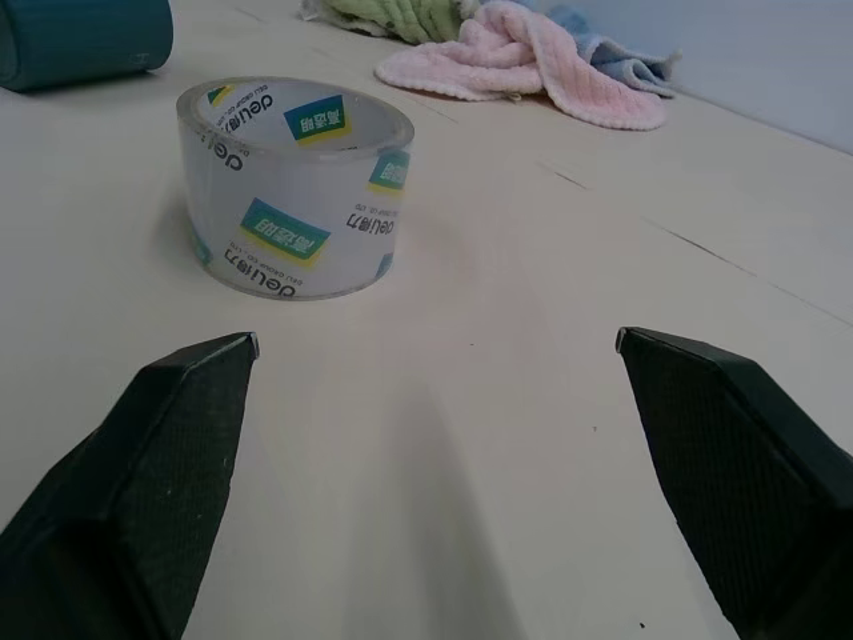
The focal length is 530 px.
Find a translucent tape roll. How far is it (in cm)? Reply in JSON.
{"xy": [303, 216], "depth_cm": 18.3}
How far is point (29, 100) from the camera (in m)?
0.304
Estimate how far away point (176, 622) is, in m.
0.063
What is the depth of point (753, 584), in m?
0.064
